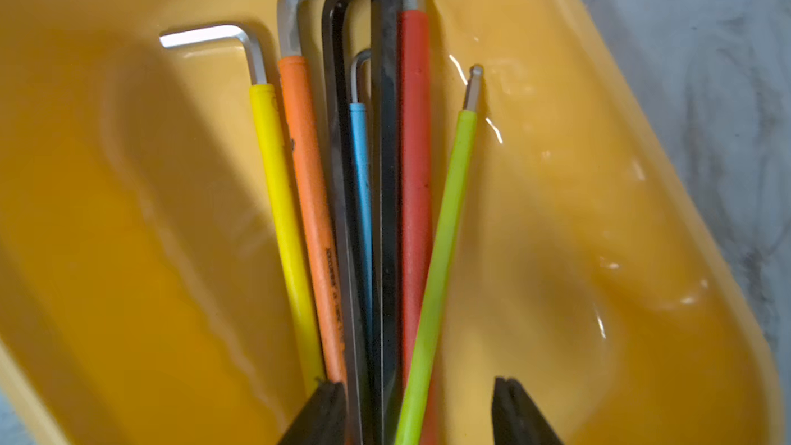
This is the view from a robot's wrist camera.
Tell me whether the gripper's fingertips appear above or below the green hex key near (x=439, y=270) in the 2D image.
Below
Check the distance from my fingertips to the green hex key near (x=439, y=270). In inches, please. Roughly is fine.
Approximately 2 in
